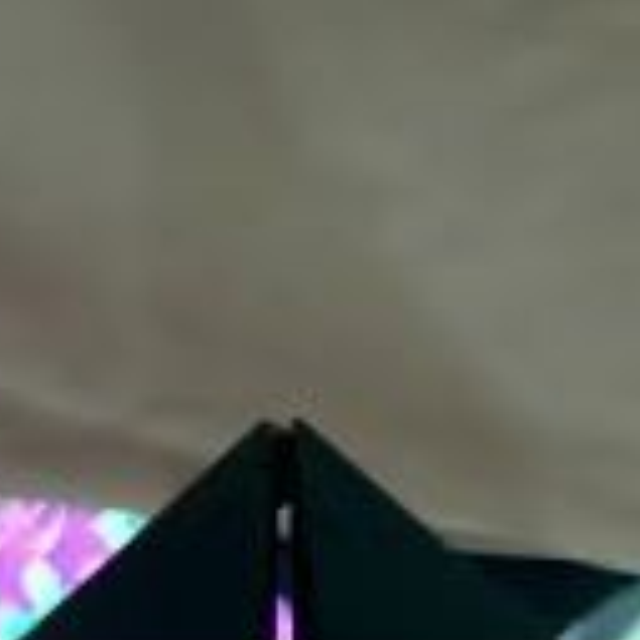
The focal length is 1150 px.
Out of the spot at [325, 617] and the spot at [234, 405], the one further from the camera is the spot at [234, 405].
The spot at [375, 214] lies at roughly 0.445 metres from the camera.
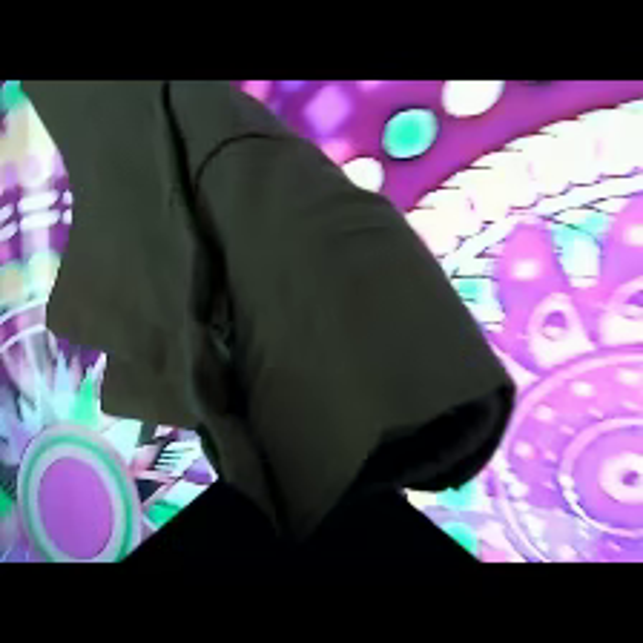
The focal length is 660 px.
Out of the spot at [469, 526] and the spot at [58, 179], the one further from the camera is the spot at [58, 179].
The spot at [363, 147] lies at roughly 0.354 metres from the camera.
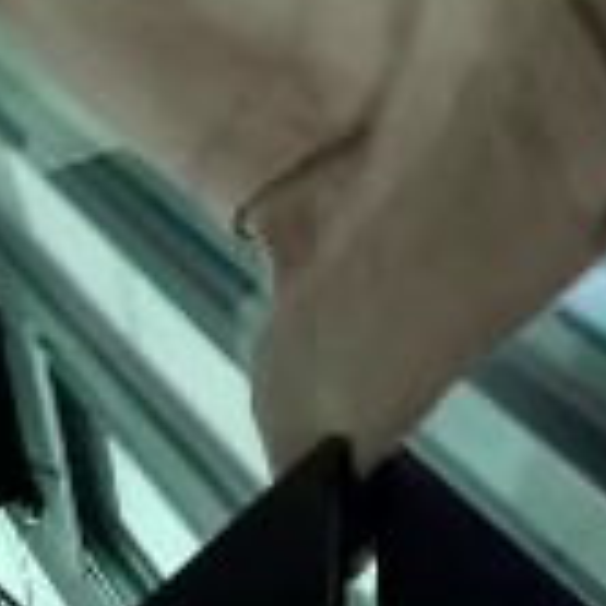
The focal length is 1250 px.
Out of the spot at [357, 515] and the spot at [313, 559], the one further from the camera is the spot at [357, 515].
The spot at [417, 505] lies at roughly 0.138 metres from the camera.
